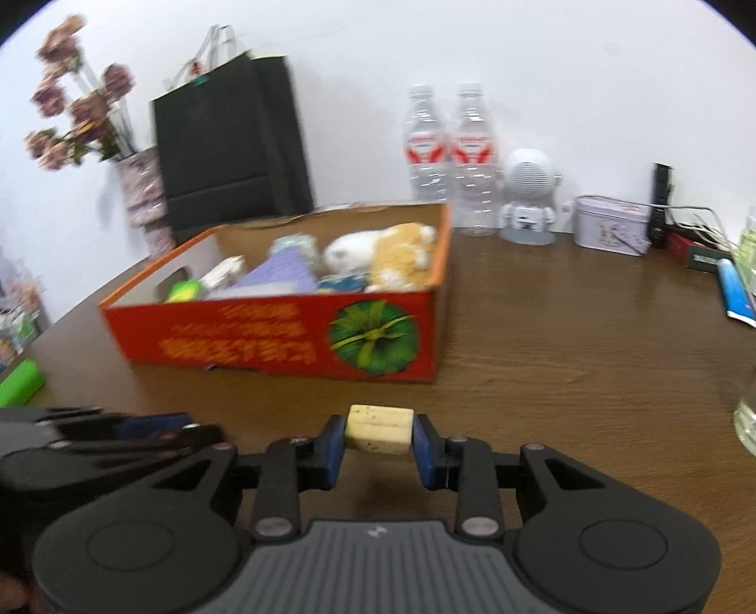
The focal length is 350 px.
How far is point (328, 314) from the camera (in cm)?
21.1
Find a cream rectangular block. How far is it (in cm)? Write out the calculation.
Location: (379, 429)
Endpoints: (377, 453), (381, 406)
Size in pixels = sqrt((381 - 377)^2 + (453 - 406)^2) = 47 px
Actual size ≈ 1.8 cm
Depth = focal length * actual size / size in pixels = 350 * 1.8 / 47 = 13.4 cm
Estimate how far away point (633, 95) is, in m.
0.31
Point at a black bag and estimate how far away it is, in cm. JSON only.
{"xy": [227, 142], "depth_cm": 41.9}
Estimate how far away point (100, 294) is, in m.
0.53
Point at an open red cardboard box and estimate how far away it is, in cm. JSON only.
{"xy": [284, 331], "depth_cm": 22.6}
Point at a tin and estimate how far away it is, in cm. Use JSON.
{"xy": [610, 227], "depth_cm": 37.9}
